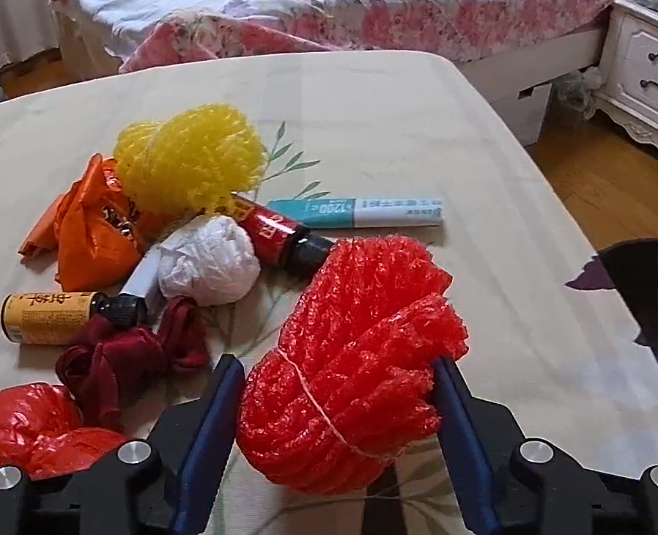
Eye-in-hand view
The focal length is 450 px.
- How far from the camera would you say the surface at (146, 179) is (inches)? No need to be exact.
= 8
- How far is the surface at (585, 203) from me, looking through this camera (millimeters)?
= 1228
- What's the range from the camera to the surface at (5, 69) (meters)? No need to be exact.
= 2.05
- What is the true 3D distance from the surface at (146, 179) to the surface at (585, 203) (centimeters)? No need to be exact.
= 136
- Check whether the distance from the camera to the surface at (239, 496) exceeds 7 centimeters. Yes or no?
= Yes.
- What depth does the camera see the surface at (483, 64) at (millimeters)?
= 1009
